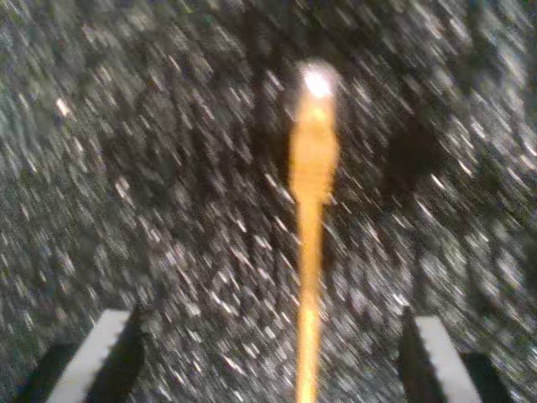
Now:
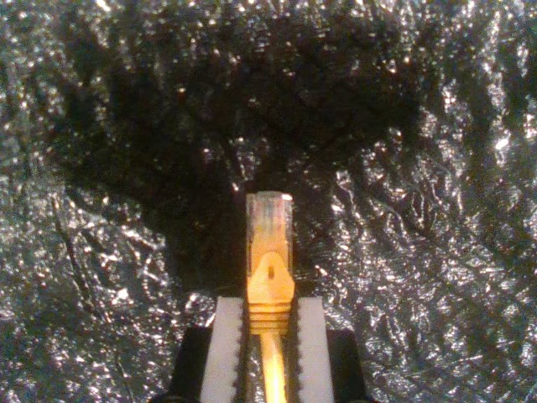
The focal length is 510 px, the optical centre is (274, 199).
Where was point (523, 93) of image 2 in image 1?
out of view
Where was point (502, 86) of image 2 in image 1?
out of view
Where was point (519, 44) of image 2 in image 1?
out of view
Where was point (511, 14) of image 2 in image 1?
out of view
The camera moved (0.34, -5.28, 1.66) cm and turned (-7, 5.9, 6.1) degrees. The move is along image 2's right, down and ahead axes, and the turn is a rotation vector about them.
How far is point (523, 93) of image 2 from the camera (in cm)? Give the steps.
In image 1: out of view, so can't triangulate
Depth by eye ≈ 12.7 cm
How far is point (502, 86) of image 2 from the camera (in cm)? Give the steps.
In image 1: out of view, so can't triangulate
Depth by eye ≈ 12.6 cm
